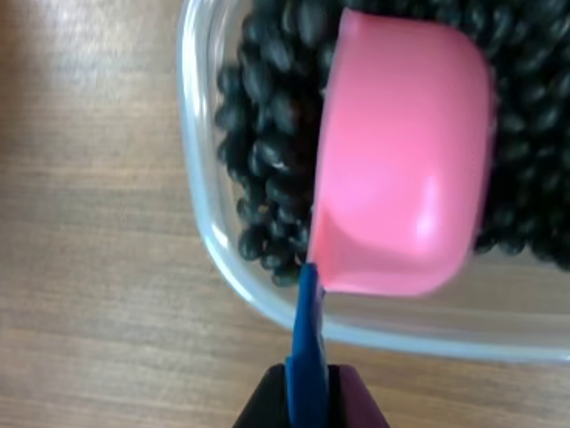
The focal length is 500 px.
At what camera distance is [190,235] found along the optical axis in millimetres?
229

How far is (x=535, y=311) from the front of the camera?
201 mm

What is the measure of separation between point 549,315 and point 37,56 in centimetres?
24.1

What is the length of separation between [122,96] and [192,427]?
0.173 meters

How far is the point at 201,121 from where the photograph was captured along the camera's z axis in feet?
0.437

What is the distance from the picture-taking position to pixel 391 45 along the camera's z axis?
11.7 cm

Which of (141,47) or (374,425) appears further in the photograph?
(141,47)

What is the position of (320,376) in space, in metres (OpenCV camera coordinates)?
(0.006, 0.026, 0.079)

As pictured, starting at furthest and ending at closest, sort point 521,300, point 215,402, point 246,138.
point 215,402, point 521,300, point 246,138

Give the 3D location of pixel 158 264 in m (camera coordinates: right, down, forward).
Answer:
(-0.059, 0.024, 0.239)

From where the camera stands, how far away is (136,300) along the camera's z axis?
0.818ft

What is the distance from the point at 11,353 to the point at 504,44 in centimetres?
28.6

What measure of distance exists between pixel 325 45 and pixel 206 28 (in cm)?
3.0

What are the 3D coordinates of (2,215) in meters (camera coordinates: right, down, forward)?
(-0.138, 0.001, 0.252)

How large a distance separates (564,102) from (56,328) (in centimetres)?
25.5

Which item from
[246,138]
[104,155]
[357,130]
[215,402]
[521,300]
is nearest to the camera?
[357,130]

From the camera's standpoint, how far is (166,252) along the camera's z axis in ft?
0.772

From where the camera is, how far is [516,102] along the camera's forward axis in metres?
0.141

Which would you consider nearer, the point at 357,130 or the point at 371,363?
the point at 357,130

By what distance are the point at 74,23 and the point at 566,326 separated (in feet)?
0.778

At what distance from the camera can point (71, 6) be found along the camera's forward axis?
0.206 meters

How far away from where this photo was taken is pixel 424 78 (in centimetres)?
11.5
